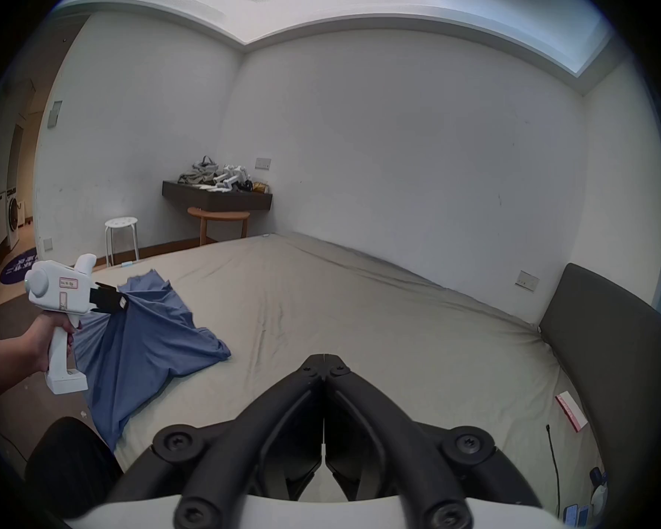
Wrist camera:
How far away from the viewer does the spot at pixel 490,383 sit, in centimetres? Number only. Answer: 47.9
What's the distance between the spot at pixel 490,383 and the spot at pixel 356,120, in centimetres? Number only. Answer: 161.3
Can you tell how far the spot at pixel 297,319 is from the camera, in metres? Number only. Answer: 0.625
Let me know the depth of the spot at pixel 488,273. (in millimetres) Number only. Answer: 1101
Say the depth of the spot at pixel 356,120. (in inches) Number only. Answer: 49.0
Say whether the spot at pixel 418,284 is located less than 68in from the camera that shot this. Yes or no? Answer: Yes
